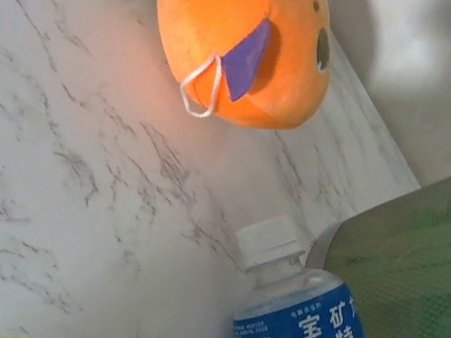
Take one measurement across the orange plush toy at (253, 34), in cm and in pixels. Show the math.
True size ~ 8.7 cm
Endpoints: (160, 34), (327, 34)
Size in the image = 327 - 160 = 167 px
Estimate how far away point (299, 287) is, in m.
0.221
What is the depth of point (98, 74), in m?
0.225
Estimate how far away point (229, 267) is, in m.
0.260
